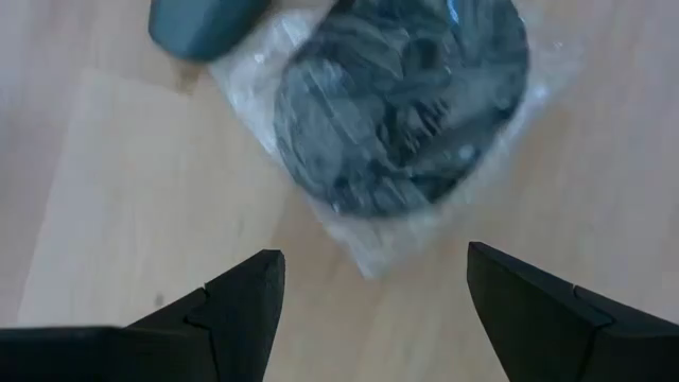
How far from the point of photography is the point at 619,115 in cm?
12.5

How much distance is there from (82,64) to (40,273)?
0.287 feet

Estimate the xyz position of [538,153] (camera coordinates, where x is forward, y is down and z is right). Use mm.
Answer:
(127, -15, 73)

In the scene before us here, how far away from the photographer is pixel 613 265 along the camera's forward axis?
5.04 inches

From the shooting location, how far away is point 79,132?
13.7cm

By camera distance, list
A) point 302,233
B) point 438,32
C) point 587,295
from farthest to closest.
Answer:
point 302,233
point 438,32
point 587,295

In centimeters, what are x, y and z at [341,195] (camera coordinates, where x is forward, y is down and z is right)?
(12.5, 0.0, 0.0)

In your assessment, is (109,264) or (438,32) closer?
(438,32)

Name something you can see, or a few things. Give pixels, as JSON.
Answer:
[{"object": "clear bag", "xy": [403, 106]}]

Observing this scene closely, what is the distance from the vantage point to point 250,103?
0.434ft

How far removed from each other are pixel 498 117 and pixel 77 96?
16.1 centimetres

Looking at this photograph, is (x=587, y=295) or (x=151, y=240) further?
(x=151, y=240)

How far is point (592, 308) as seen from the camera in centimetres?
6.4

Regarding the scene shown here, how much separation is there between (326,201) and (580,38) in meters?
0.11

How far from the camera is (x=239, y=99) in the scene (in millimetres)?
132

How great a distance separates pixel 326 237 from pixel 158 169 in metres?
0.07

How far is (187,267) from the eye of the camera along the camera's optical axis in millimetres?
137

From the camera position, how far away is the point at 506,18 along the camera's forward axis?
0.382 ft
